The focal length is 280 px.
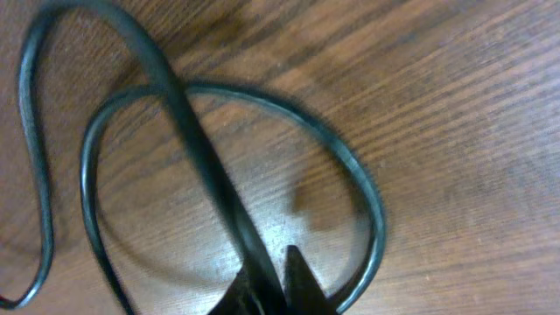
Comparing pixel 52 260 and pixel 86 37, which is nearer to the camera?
pixel 86 37

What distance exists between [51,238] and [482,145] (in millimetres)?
224

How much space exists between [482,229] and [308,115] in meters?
0.063

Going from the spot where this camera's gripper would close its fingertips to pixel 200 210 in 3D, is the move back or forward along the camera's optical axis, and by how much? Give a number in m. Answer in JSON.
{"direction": "forward", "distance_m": 0.029}

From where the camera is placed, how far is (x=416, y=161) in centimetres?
8.5

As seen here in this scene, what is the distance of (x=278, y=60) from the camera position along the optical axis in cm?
8.8

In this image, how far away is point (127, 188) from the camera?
0.136m

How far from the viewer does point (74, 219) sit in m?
0.162

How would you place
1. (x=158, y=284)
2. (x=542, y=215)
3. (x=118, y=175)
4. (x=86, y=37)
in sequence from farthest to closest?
(x=158, y=284)
(x=118, y=175)
(x=86, y=37)
(x=542, y=215)

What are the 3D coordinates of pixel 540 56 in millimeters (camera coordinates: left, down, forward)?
(-62, -24, 66)

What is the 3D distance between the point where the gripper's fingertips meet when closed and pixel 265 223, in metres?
0.021

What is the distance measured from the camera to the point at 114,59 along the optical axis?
110 mm

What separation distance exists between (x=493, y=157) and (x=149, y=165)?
12.5 cm

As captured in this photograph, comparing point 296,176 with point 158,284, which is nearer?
point 296,176

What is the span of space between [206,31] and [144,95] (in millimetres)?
38

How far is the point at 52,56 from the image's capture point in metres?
0.122

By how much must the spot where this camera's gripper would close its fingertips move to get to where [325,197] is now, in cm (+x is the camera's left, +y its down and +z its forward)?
(-1.7, -2.1, 0.5)

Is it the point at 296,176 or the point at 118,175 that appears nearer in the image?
the point at 296,176

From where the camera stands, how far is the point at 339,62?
0.270ft

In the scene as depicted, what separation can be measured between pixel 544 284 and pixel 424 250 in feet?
0.109

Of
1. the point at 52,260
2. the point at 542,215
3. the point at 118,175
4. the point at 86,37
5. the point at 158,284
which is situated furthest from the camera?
the point at 52,260

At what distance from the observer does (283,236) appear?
0.370ft

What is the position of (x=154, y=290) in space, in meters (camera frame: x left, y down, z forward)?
(0.069, 0.075, 0.159)

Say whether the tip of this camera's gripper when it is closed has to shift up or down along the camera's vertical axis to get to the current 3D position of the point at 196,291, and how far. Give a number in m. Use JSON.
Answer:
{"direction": "down", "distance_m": 0.035}

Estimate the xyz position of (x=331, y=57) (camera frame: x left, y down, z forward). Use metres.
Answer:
(-0.016, -0.029, 0.083)

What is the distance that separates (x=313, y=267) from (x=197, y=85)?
0.082 metres

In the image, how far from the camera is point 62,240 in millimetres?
175
